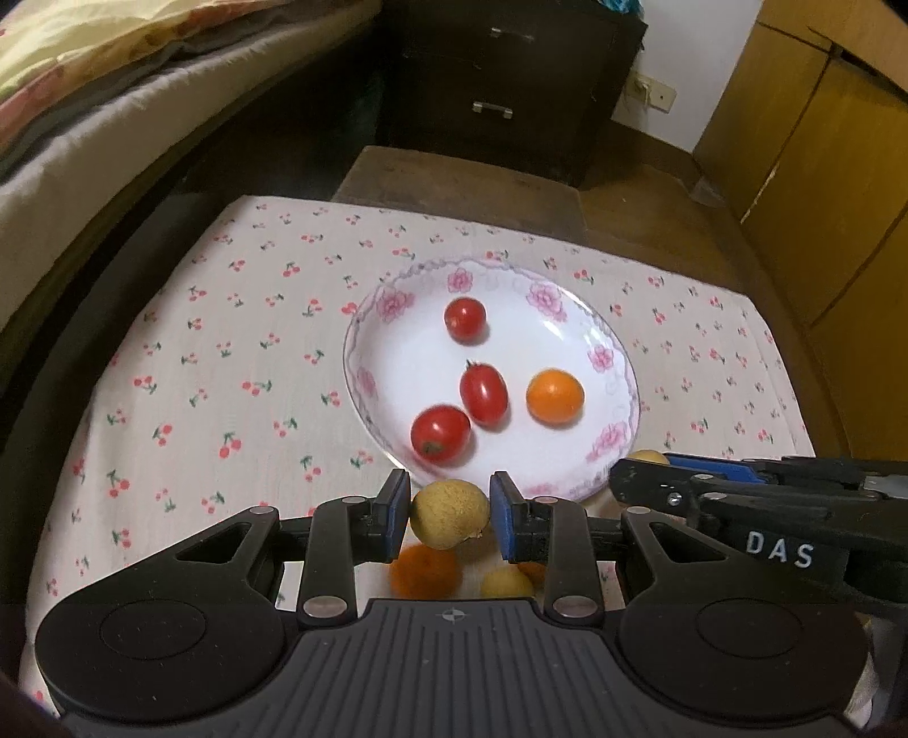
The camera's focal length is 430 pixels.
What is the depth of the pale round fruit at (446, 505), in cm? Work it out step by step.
Actual size ≈ 2.4 cm
Opposite edges: (436, 482), (462, 542)
Apparent size = √((462 − 436)² + (542 − 482)²) = 65 px
Depth = focal length × actual size ÷ apparent size = 430 × 2.4 ÷ 65 = 15.9 cm
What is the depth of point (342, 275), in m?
0.314
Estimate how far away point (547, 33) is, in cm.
66.2
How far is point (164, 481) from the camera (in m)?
0.196
